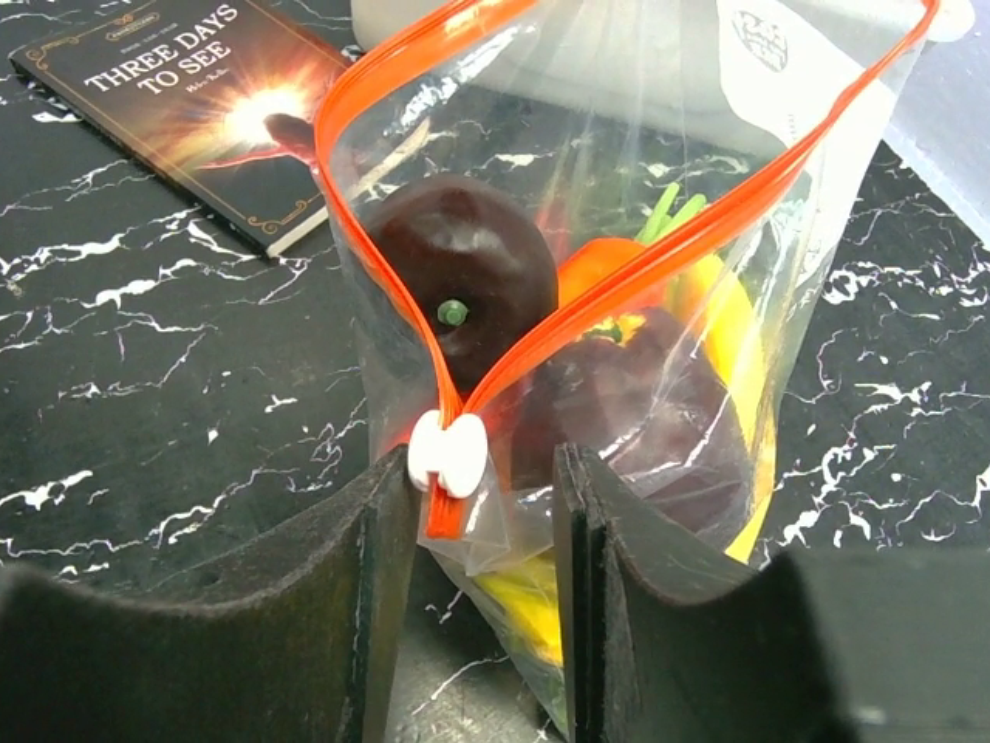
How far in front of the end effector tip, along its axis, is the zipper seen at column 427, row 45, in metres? Close to 0.109 metres.
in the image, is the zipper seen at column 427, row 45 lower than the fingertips No.
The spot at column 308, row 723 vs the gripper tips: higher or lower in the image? The spot at column 308, row 723 is lower in the image.
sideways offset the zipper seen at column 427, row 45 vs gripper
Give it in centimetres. 1.6 centimetres left, roughly.
